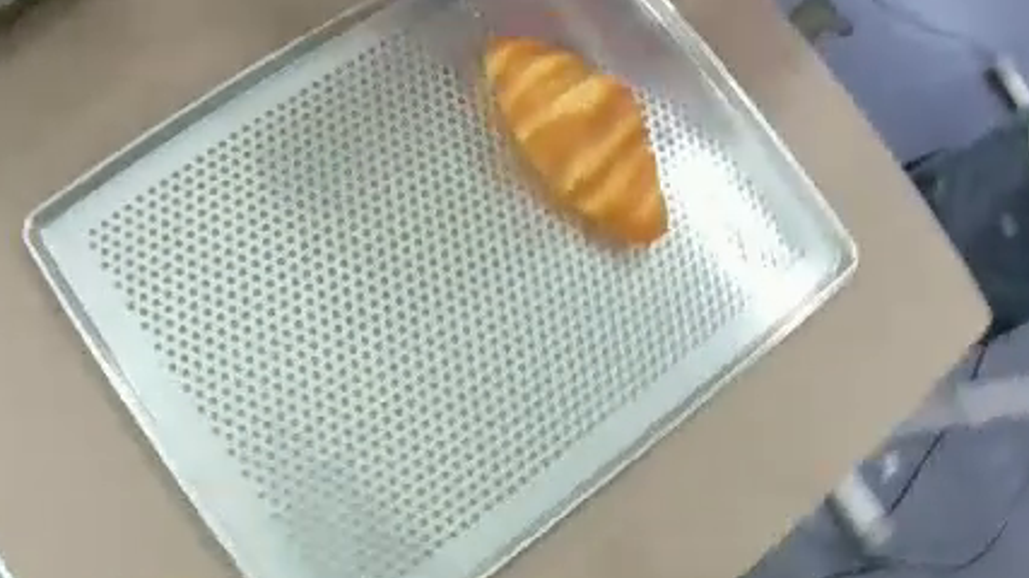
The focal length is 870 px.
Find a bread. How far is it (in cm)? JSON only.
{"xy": [572, 116], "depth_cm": 45.7}
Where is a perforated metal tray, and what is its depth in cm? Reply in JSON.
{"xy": [384, 367], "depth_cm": 47.0}
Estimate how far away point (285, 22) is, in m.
0.493
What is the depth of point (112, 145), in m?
0.466
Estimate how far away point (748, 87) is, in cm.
53.3
